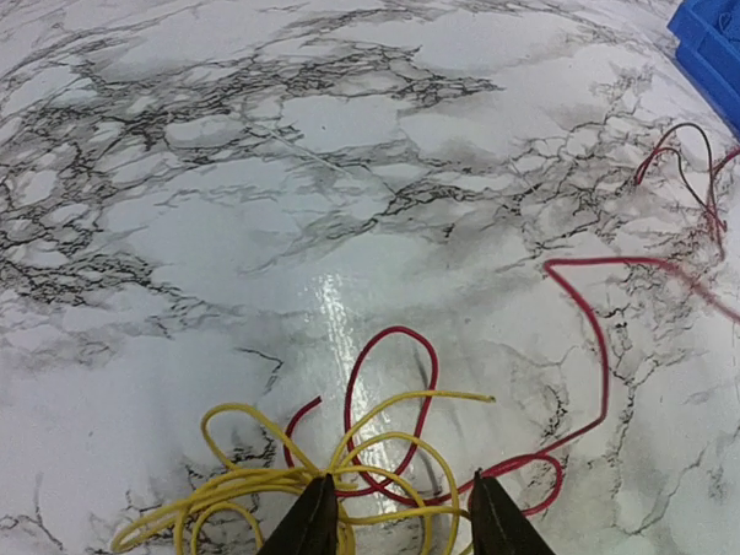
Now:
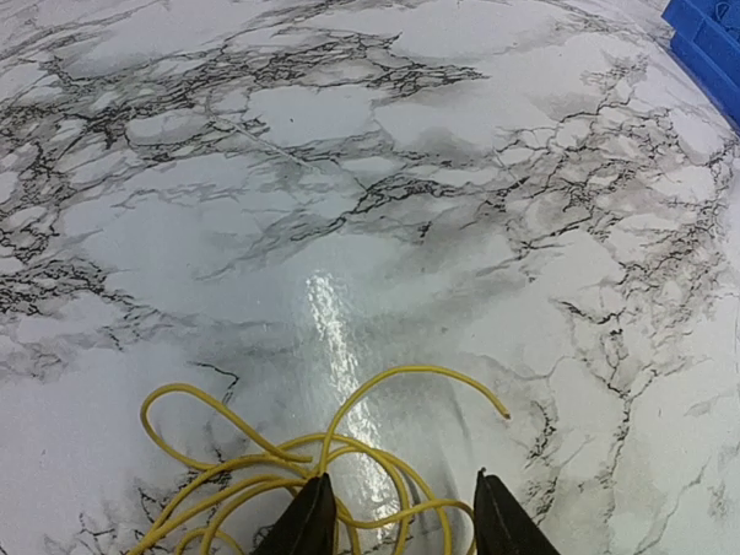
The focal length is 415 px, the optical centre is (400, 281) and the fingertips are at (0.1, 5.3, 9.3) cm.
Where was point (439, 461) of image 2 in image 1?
[462, 437]
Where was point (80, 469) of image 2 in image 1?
[128, 448]
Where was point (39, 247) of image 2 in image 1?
[83, 242]
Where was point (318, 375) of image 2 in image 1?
[355, 360]
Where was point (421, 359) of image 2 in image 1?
[447, 346]
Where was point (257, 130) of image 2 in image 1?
[291, 137]
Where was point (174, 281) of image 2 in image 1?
[219, 275]
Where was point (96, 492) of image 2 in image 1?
[143, 471]
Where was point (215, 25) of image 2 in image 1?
[244, 34]
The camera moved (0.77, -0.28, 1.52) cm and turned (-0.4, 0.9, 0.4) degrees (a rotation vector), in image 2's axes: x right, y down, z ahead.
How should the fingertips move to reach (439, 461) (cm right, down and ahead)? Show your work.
Same point in image 1: (462, 437)
Lens distortion: small
Without the rotation = (462, 437) rotated by (0.4, -0.9, -0.4) degrees = (456, 433)
Shift in y = 433 - 461 = -28 px
Pixels from centre = 433 - 281 = 152 px
Depth = (focal length · move down - pixels from centre · move ahead) / shift = (415 · (-0.28) - 152 · 1.52) / (-28) = (-116.2 - 231.04) / (-28) = -347.24 / (-28) = 12.4 cm
Right of the camera ≈ 1.3 cm
Down from the camera ≈ 5.7 cm
From the fingertips = (right, down, depth) - fingertips = (1.3, 5.7, 12.4) - (0.1, 5.3, 9.3) = (1.2, 0.4, 3.1) cm
Would closing now pinch that exact spot? no
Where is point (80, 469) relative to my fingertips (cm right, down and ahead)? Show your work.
Same point in image 1: (128, 448)
Lens distortion: too large to triangulate
Depth ≈ 9.2 cm
Right of the camera ≈ -9.8 cm
Down from the camera ≈ 5.8 cm
From the fingertips = (right, down, depth) - fingertips = (-9.8, 5.8, 9.2) - (0.1, 5.3, 9.3) = (-9.9, 0.5, -0.1) cm
Would closing now pinch that exact spot? no
